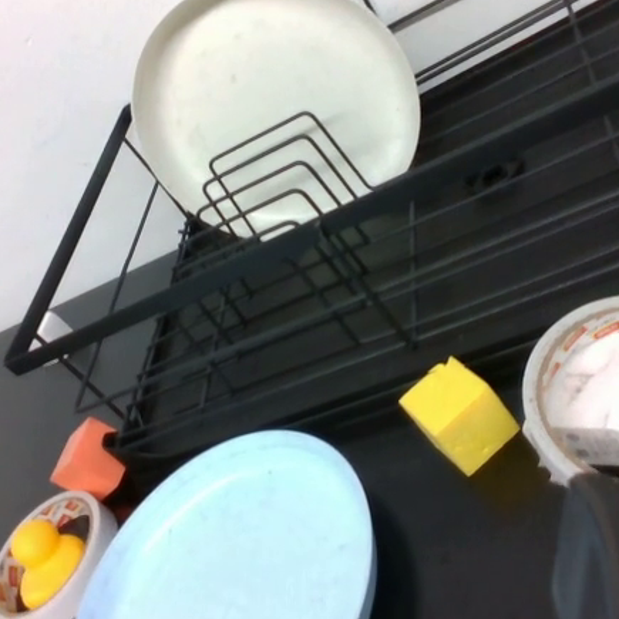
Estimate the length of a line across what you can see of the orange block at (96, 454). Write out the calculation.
Physical size ≈ 4.5 cm
Edge pixels: (80, 490), (109, 427)
Size in the image = sqrt((109 - 80)^2 + (490 - 427)^2) = 69 px
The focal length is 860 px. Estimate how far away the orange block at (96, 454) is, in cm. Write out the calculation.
Distance = focal length * physical size / size in the image = 860 * 4.5 / 69 = 56.1 cm
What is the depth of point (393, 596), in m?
0.408
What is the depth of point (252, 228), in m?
0.628
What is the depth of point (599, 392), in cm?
38.4
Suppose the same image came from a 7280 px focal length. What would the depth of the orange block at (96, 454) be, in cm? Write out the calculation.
Distance = focal length * physical size / size in the image = 7280 * 4.5 / 69 = 474.8 cm
